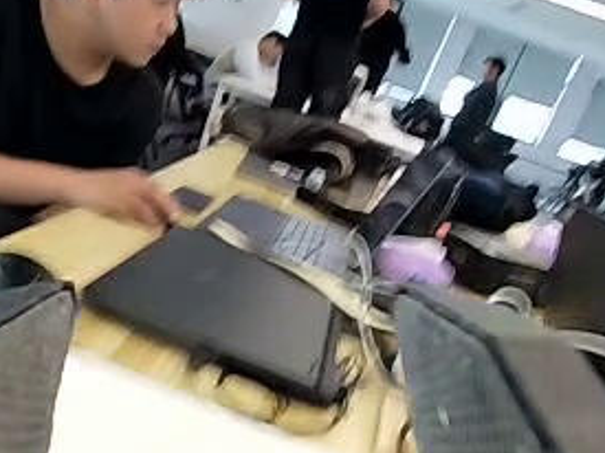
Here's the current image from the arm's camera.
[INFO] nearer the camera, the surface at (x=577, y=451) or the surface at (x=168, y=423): the surface at (x=577, y=451)
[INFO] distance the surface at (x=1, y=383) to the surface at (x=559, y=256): 1101mm
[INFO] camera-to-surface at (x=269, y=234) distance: 1130mm
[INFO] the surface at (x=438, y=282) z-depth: 1113mm
